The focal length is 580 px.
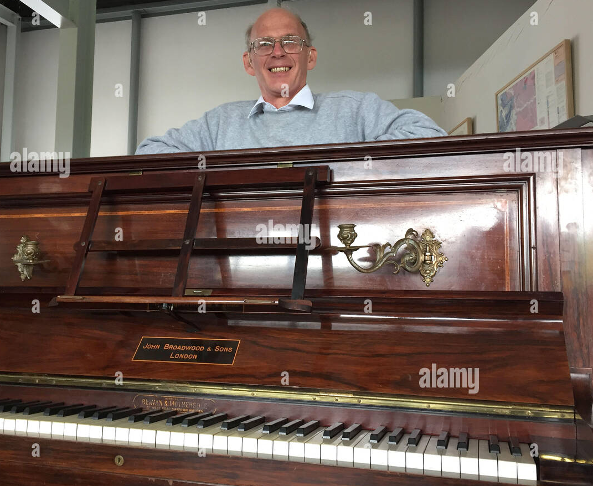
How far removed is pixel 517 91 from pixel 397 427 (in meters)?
3.77

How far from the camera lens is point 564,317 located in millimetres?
1485

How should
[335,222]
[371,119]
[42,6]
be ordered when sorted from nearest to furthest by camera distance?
[335,222], [371,119], [42,6]

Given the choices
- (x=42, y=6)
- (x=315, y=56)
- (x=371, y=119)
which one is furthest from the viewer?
(x=42, y=6)

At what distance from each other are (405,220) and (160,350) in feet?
2.61

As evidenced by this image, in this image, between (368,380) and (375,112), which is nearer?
(368,380)

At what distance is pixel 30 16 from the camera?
813 centimetres

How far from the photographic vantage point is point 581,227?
1.52 meters

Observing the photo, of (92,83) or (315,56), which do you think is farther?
(92,83)

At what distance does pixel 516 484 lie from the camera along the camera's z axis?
42.7 inches

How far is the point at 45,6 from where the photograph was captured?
12.9ft

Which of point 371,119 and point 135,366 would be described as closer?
point 135,366

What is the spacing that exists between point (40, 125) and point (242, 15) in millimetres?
3186

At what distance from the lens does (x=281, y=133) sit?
233cm

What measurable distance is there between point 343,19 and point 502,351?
20.6ft

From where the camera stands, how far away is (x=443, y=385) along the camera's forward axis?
139 centimetres

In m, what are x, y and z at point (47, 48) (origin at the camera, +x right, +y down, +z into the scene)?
(-3.52, -2.74, 8.22)

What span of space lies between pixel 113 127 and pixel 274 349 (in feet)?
22.4

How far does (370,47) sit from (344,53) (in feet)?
1.03

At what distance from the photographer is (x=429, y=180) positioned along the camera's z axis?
164cm

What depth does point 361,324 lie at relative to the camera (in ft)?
5.12

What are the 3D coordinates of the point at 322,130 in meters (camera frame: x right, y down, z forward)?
(0.10, -0.44, 2.29)

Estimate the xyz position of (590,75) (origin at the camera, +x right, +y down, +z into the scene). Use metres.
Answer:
(1.76, -1.00, 3.55)
